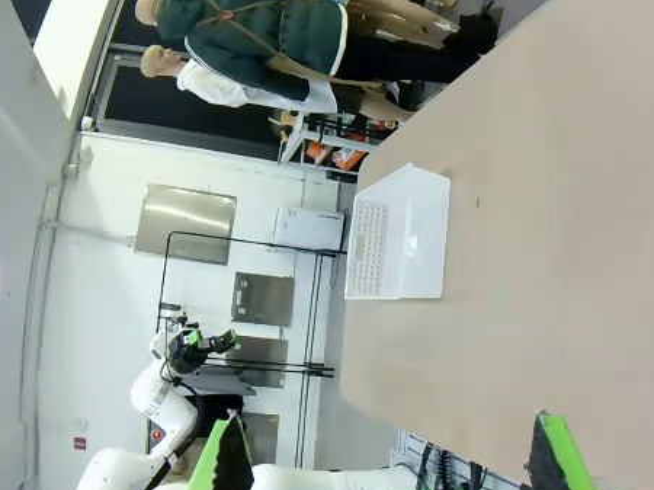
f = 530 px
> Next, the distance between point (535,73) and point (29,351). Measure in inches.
158.8 in.
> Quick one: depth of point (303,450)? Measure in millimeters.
4200 mm.
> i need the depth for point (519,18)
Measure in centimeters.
218.1 cm.
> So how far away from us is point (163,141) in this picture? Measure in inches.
166.4 in.
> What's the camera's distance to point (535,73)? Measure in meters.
0.622 m.
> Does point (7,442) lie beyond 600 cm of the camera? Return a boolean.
False
